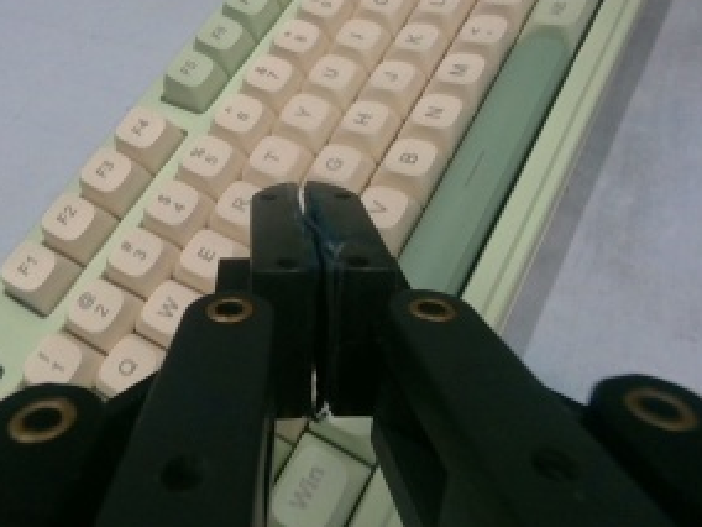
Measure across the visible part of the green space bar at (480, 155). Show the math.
Real span: about 1.6 cm
Edge pixels: (461, 146), (514, 173)
Span in pixels = sqrt((514 - 461)^2 + (173 - 146)^2) = 59 px
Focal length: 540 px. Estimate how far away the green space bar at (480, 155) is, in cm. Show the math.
Distance = focal length * real span / span in pixels = 540 * 1.6 / 59 = 14.6 cm
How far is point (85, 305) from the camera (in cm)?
15.0
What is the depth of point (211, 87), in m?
0.186
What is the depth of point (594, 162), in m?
0.173
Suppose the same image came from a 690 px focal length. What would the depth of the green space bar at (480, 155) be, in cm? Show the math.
Distance = focal length * real span / span in pixels = 690 * 1.6 / 59 = 18.7 cm
